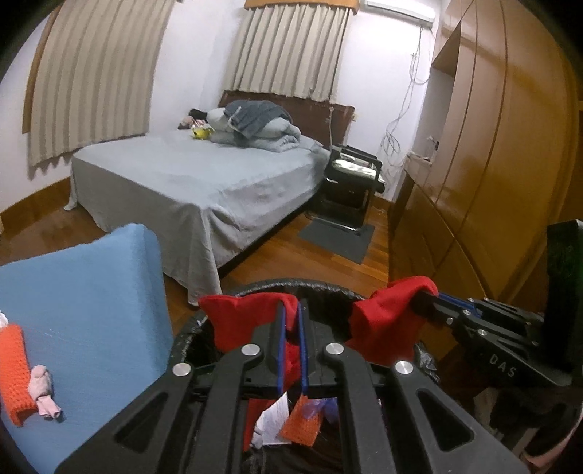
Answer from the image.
The estimated depth of point (465, 350) from the camera is 9.3 centimetres.
The camera is separated from point (107, 326) by 20.9 centimetres.
In this photo, of point (369, 272) and point (406, 136), the one closer to the camera is point (369, 272).
